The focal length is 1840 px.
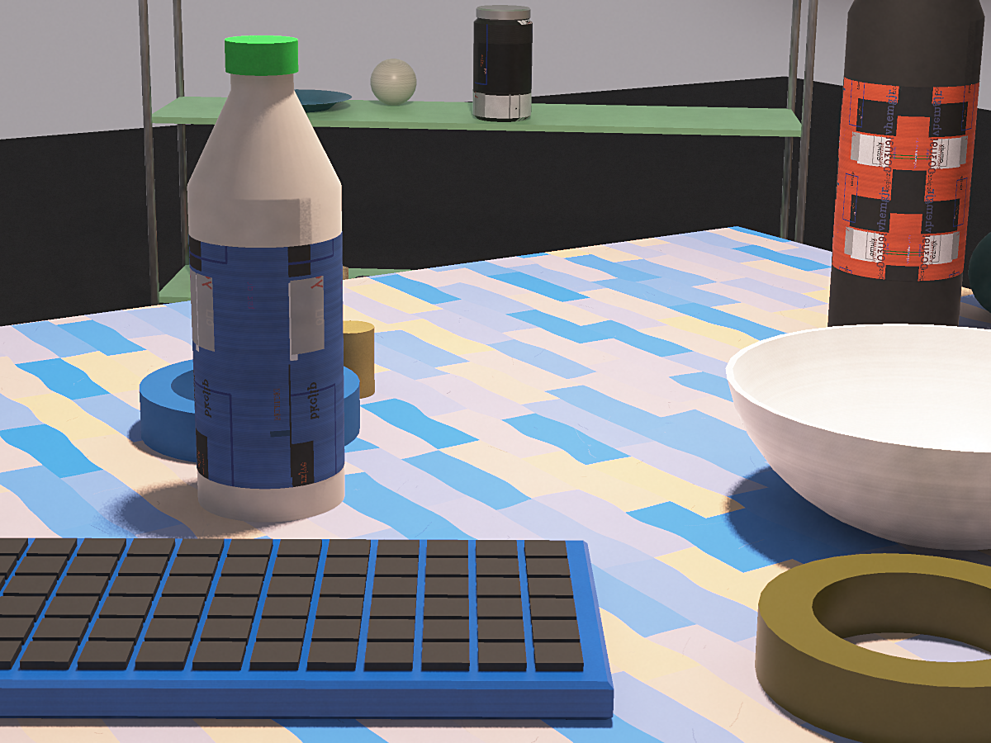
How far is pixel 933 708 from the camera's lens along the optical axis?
1.927ft

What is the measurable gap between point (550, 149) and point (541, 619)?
4849mm

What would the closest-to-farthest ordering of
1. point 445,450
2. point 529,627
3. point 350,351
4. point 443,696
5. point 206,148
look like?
1. point 443,696
2. point 529,627
3. point 206,148
4. point 445,450
5. point 350,351

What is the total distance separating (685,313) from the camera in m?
1.13

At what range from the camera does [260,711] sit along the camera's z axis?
1.990ft

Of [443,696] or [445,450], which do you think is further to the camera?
[445,450]

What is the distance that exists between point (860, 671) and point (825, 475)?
0.15m

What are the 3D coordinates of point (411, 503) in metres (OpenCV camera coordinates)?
(-0.037, 0.058, 0.807)

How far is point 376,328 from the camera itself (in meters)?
1.09

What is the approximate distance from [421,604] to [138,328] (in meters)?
0.47

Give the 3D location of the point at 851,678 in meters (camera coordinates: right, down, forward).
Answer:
(0.115, 0.099, 0.596)

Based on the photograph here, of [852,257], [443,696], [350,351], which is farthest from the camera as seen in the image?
[852,257]

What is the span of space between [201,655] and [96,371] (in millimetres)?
407

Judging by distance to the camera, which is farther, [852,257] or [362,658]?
[852,257]

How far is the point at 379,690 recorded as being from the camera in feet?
1.99

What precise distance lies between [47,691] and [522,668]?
15.6 centimetres

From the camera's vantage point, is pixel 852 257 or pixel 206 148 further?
pixel 852 257

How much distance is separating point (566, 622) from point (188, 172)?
4.50 metres

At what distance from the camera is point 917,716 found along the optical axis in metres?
0.59

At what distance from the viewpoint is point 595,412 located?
93.7 cm

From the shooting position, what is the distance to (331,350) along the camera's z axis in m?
0.78

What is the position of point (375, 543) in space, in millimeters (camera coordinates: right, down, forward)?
(-47, 68, 723)

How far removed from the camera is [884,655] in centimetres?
60.7
